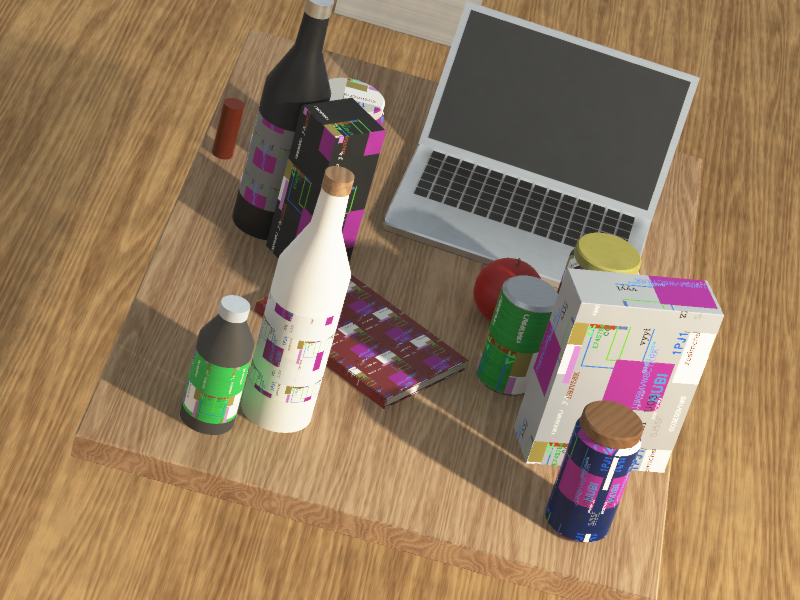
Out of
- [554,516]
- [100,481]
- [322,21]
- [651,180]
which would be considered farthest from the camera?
[100,481]

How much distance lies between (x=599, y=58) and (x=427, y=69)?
1.757 metres

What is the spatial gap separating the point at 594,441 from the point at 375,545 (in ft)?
3.969

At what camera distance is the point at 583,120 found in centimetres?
327.3

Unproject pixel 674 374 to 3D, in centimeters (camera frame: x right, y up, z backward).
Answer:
(28.9, -7.8, -278.0)

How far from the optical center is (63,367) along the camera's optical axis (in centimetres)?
399.1

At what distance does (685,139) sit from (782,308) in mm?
537

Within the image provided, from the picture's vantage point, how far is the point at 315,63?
2938 mm

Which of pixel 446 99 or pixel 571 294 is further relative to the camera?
pixel 446 99

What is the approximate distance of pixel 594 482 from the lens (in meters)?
2.677

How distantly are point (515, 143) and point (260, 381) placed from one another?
675 mm

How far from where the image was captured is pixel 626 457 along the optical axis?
2664mm

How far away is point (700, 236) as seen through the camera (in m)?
4.754

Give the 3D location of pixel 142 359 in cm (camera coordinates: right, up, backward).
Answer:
(-27.4, -6.3, -280.4)

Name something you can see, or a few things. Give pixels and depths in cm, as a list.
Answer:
- book (385,348): 290.3 cm
- bottle (281,120): 295.7 cm

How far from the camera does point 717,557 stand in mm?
3997

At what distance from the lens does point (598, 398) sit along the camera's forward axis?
2780mm

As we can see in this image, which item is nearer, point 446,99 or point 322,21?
point 322,21
